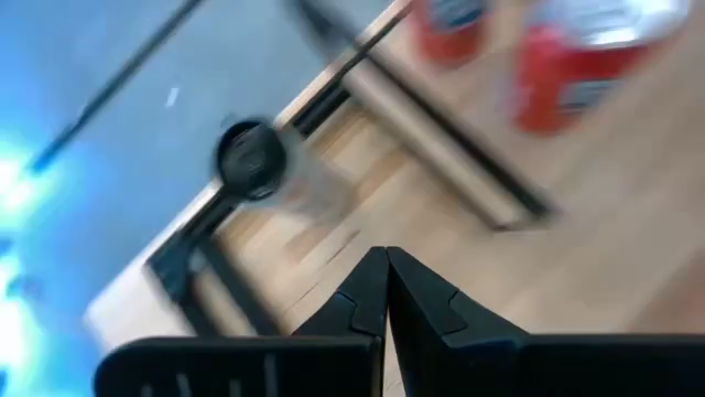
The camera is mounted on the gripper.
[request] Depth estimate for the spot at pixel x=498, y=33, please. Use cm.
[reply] I'd say 30.9 cm.
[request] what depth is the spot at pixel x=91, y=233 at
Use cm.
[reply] That's 148.9 cm.
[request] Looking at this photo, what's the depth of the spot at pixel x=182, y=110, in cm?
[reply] Roughly 147.3 cm.
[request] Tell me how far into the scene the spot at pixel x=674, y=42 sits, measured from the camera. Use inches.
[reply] About 12.4 in.
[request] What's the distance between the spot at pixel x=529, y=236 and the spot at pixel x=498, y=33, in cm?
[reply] Roughly 18.0 cm.
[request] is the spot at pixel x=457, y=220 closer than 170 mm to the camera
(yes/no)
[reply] no
